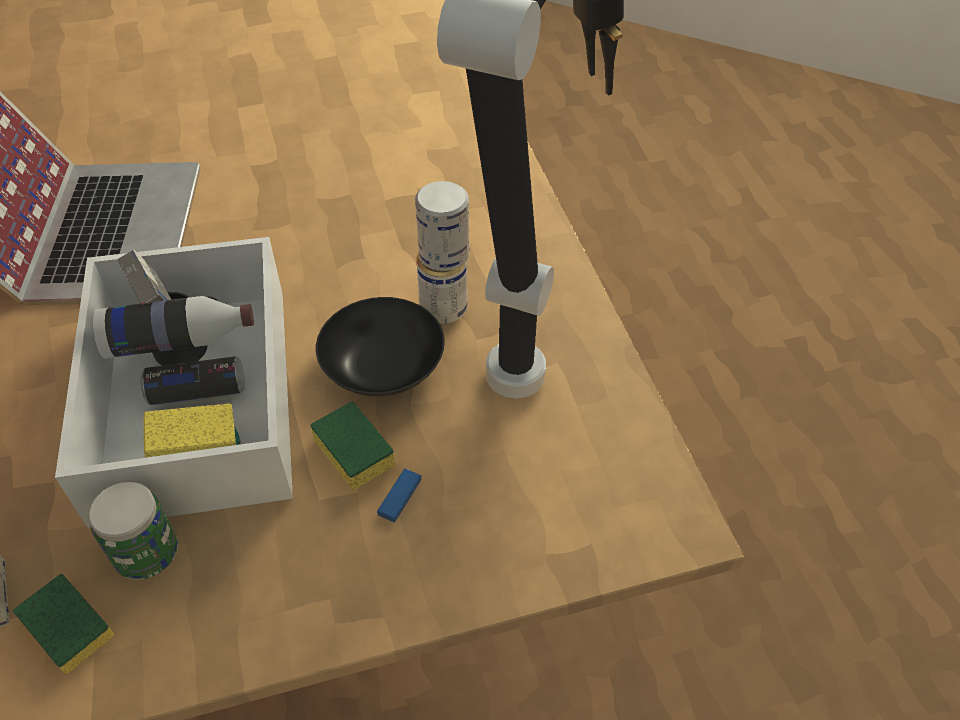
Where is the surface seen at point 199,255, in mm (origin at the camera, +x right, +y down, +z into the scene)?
(-411, -153, 1340)

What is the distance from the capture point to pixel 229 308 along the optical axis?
1.245 meters

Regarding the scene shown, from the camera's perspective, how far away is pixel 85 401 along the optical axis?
47.05 inches

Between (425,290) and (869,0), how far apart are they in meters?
2.318

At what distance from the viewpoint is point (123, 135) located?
1706mm

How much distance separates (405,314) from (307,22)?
0.921 meters

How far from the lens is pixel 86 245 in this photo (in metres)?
1.494

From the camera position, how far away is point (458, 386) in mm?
1322

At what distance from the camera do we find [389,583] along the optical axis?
1.123m

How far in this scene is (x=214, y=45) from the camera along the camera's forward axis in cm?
190.5

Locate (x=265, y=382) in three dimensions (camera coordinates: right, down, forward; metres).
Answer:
(-0.310, 0.033, 1.322)

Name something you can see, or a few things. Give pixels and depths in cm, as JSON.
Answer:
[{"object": "can", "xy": [443, 292], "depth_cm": 134.2}, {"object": "bowl", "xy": [380, 346], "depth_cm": 136.5}]

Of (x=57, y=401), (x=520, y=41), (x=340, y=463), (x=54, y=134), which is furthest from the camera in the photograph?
(x=54, y=134)

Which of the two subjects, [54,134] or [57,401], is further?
[54,134]

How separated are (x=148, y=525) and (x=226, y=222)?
2.119 feet

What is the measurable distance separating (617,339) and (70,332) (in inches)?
32.65

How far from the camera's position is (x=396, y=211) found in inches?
61.74

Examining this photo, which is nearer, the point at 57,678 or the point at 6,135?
the point at 57,678
